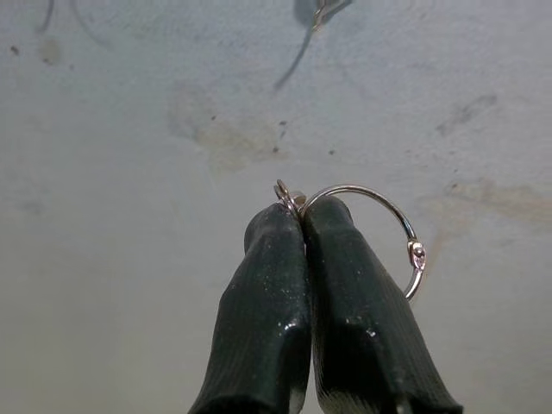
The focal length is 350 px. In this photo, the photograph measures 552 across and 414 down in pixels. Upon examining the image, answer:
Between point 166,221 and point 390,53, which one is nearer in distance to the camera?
point 390,53

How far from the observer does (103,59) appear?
329 millimetres

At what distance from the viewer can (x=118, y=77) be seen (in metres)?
0.33

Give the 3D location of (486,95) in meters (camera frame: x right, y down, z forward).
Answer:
(0.170, -0.087, 0.279)

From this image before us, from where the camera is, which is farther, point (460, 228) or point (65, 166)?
point (65, 166)

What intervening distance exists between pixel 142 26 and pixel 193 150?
4.62 inches

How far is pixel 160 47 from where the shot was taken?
313 mm

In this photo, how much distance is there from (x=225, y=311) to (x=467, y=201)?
1.039ft

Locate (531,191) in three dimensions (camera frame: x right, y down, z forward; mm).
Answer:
(224, -11, 302)

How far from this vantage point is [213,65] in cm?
31.0

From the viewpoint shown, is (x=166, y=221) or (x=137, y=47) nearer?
(x=137, y=47)

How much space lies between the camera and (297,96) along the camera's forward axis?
0.31 meters

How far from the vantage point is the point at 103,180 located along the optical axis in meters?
0.39

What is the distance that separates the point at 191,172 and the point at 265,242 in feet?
1.00

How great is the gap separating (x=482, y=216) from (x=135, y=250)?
37.7 centimetres

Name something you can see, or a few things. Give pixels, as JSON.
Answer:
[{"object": "silver key ring", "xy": [388, 223]}]

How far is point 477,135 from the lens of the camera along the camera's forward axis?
0.961 ft

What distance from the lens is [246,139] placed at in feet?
1.10
